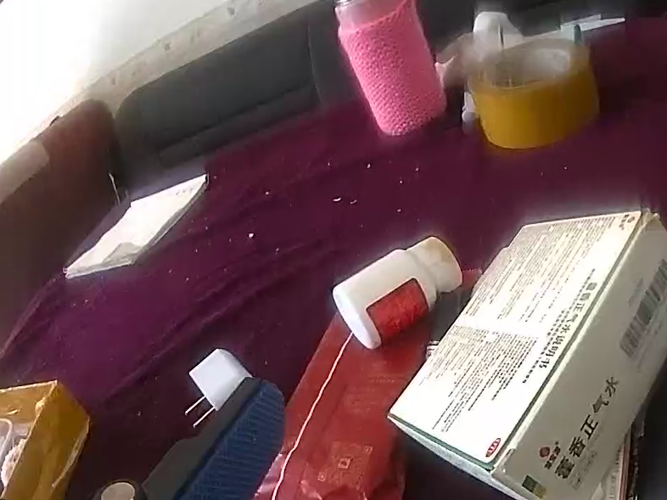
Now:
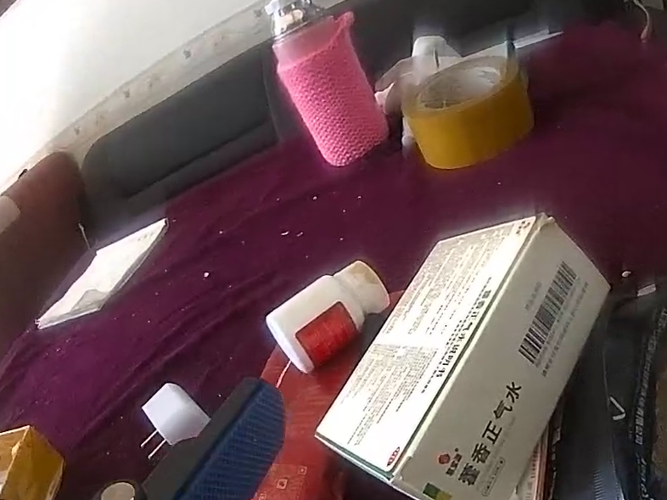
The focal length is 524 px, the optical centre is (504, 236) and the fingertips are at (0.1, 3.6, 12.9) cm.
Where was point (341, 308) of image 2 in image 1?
[415, 285]
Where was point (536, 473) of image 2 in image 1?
[620, 467]
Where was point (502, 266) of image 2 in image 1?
[607, 259]
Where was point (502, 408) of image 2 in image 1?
[600, 403]
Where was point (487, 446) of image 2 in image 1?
[583, 439]
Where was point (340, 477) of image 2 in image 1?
[402, 459]
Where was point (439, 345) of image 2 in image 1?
[538, 335]
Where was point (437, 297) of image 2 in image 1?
[530, 284]
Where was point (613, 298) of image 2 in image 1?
out of view
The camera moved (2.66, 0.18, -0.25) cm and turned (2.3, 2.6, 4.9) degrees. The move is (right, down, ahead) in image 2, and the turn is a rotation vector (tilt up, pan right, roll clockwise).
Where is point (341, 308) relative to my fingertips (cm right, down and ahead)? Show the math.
In image 1: (415, 285)
Lens distortion: too large to triangulate
Depth by eye ≈ 22.9 cm
Right of the camera ≈ -7.4 cm
Down from the camera ≈ 3.3 cm
Offset = (right, down, depth) − fingertips = (-7.4, 3.3, 22.9) − (0.1, 3.6, 12.9) = (-7.5, -0.3, 10.0) cm
Between the fingers? no
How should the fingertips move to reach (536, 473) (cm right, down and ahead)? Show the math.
In image 1: (620, 467)
Lens distortion: too large to triangulate
Depth by eye ≈ 15.5 cm
Right of the camera ≈ 1.0 cm
Down from the camera ≈ 7.6 cm
Offset = (right, down, depth) − fingertips = (1.0, 7.6, 15.5) − (0.1, 3.6, 12.9) = (0.9, 4.0, 2.6) cm
Between the fingers? no
